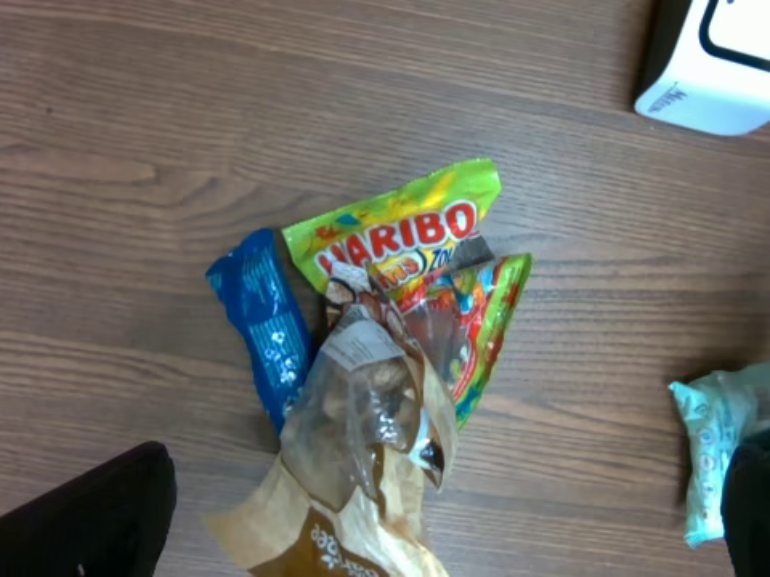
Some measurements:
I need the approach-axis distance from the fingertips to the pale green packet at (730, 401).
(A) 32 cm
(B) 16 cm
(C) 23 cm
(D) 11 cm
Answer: C
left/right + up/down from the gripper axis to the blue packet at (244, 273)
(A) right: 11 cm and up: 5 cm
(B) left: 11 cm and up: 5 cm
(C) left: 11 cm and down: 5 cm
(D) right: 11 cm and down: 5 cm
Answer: C
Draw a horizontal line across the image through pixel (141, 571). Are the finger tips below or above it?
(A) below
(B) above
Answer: B
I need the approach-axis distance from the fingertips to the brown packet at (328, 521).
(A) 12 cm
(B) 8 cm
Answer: A
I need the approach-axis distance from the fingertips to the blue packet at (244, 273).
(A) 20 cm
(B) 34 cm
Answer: A
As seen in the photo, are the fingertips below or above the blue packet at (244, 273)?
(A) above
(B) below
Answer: B
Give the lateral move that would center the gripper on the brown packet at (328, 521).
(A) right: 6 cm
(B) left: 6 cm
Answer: B
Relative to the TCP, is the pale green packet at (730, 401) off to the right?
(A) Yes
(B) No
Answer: A
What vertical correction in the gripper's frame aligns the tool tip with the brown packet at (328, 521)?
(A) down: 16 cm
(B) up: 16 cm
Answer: A
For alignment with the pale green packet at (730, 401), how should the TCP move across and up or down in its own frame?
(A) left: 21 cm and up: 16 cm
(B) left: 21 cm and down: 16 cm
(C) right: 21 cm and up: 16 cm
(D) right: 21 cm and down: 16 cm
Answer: D
